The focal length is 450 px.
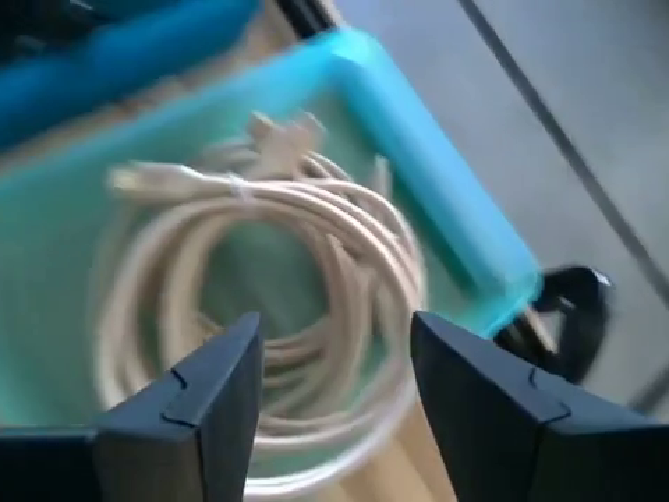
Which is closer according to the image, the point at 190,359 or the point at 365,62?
the point at 190,359

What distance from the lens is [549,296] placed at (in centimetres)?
33.5

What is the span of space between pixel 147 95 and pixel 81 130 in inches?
1.83

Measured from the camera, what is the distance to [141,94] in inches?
10.96

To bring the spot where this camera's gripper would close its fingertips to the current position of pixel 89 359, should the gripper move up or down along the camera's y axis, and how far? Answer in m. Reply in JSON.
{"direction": "down", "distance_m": 0.039}

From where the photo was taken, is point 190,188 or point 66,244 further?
point 66,244

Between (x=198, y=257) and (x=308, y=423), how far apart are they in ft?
0.324

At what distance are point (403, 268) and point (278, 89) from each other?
12.9 centimetres

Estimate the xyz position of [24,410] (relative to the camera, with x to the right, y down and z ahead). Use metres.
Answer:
(-0.155, 0.080, 0.213)

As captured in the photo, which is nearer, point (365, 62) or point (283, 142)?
point (283, 142)

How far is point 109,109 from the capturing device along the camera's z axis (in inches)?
10.57

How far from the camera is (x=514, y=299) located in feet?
0.862

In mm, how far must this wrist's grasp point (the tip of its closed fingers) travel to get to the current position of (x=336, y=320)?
138

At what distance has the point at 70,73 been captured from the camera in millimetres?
215

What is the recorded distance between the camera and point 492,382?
72 millimetres

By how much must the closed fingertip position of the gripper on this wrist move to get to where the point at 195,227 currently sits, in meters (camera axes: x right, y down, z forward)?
(-0.071, -0.030, 0.108)

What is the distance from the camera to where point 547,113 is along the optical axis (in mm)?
1687

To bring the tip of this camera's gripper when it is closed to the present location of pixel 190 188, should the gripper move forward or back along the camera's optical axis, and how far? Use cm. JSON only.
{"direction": "forward", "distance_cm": 10.1}

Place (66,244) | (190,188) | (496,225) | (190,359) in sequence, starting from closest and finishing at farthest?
(190,359)
(190,188)
(66,244)
(496,225)

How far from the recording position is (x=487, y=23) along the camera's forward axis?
1.727 metres

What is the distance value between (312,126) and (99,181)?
4.57 inches

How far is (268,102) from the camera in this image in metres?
0.269

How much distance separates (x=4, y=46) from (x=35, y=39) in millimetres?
18

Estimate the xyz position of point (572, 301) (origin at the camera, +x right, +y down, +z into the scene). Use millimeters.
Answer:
(160, 35, 317)

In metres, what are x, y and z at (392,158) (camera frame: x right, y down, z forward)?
(0.037, -0.061, 0.301)

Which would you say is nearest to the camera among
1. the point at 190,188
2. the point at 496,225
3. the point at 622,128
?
the point at 190,188

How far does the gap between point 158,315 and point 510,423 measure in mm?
206
